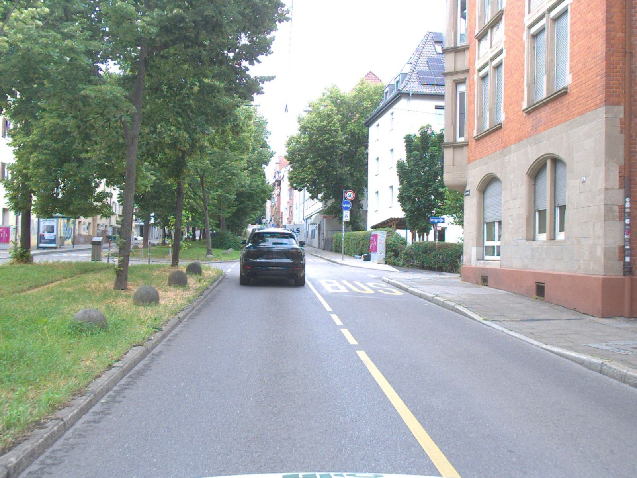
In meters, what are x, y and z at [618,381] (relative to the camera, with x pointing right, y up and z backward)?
(3.53, -1.60, -7.70)

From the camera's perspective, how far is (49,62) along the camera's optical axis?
1058cm

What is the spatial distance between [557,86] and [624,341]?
7.77 metres

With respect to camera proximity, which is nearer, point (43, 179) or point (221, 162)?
point (43, 179)

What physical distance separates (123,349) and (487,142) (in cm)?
1554

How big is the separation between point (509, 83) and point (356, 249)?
28.5 meters

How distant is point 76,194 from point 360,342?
1193 cm

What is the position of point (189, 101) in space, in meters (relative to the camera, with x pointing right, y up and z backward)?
(-3.34, 3.39, -16.53)

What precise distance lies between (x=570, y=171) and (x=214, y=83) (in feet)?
29.0

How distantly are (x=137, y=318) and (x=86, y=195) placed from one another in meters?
10.9

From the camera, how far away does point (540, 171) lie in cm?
1693

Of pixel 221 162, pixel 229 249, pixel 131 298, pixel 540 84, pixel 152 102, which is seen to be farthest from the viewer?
pixel 229 249

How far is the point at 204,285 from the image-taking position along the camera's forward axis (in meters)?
16.7

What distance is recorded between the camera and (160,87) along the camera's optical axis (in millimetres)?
16659

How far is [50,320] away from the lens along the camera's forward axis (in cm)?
893

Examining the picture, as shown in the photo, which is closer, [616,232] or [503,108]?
[616,232]

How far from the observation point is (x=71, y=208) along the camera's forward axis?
18.1 metres

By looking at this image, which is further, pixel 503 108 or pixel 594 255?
pixel 503 108

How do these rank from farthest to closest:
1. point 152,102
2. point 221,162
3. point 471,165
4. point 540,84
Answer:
point 221,162 > point 471,165 > point 540,84 > point 152,102

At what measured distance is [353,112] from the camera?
64.4 metres

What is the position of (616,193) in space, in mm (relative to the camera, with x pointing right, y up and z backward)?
(6034, 880, -13181)

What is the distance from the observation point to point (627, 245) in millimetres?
13164

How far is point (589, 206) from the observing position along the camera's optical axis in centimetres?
1391
